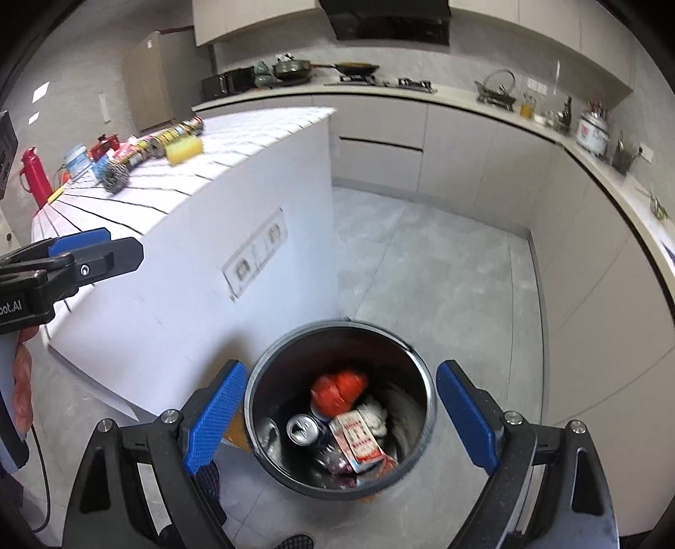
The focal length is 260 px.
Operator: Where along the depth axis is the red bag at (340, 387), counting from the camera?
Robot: 42.5 cm
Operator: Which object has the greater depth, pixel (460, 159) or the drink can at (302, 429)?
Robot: Pixel (460, 159)
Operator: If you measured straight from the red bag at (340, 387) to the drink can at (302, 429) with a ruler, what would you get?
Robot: 9.9 cm
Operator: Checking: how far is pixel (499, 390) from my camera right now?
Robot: 88.7 cm
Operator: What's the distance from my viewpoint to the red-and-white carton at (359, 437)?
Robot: 41.0 cm
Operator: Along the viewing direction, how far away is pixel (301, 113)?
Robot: 47.6 cm
